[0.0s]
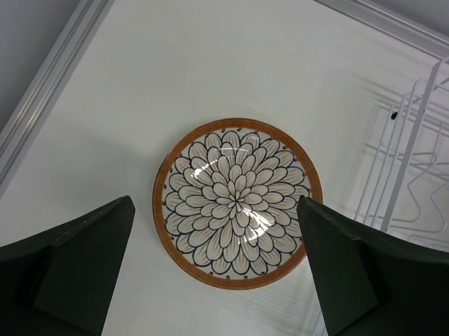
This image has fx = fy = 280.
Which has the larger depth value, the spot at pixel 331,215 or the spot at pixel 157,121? The spot at pixel 157,121
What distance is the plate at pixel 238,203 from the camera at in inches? Approx. 13.9 inches
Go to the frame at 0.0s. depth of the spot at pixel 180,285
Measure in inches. Approx. 13.5 inches
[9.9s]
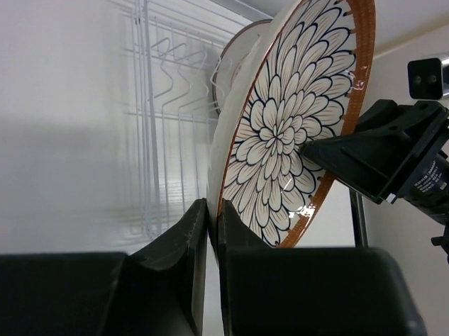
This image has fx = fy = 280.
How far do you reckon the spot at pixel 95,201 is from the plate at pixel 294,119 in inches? Approx. 12.4 inches
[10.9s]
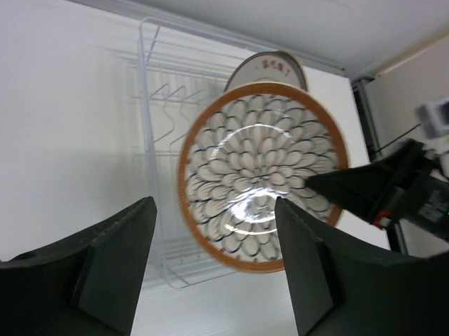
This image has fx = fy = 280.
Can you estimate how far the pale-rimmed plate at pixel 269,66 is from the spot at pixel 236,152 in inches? Approx. 10.9 inches
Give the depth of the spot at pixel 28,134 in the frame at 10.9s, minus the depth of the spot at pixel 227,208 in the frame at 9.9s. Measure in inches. 11.1 inches
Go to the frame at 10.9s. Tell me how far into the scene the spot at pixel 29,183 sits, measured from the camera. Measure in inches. Approx. 15.3 inches
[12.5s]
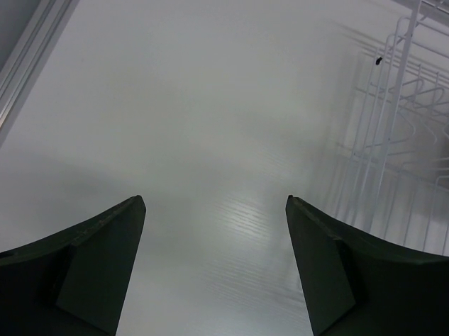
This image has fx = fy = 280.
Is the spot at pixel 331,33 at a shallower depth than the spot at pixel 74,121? Nope
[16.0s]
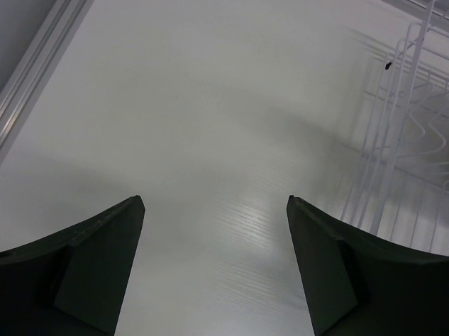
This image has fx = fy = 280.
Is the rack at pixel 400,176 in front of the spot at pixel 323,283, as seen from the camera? Nope
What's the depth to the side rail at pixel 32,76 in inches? Approx. 14.2 inches
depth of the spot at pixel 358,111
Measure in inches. Approx. 16.1 inches
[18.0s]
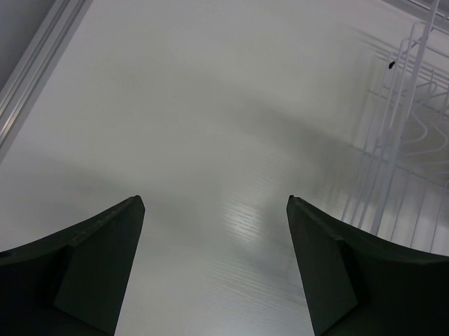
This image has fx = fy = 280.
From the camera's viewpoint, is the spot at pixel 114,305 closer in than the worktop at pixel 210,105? Yep
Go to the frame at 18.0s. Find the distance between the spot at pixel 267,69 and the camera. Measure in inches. Approx. 15.8 inches
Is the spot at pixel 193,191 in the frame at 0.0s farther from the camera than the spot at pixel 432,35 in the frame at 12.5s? Nope
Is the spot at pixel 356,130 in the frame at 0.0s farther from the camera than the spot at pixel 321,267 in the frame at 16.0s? Yep
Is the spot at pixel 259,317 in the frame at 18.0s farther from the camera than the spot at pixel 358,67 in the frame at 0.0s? Nope
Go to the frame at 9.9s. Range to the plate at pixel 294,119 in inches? Approx. 8.5 inches
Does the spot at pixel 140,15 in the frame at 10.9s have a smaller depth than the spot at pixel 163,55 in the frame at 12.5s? Nope
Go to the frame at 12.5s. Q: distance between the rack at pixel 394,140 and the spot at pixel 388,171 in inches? Approx. 1.9 inches
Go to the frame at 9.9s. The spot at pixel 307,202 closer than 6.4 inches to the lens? Nope
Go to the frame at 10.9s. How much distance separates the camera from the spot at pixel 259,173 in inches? Approx. 12.3 inches
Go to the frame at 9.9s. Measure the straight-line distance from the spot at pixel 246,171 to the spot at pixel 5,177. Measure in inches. Approx. 12.6 inches
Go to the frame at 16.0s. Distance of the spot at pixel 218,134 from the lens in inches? Approx. 14.8 inches
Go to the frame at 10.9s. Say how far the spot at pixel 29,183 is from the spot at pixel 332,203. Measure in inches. Approx. 16.0 inches
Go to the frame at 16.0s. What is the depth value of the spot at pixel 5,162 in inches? Approx. 13.3 inches
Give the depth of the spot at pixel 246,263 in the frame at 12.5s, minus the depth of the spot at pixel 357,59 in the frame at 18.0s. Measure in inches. -2.7 inches
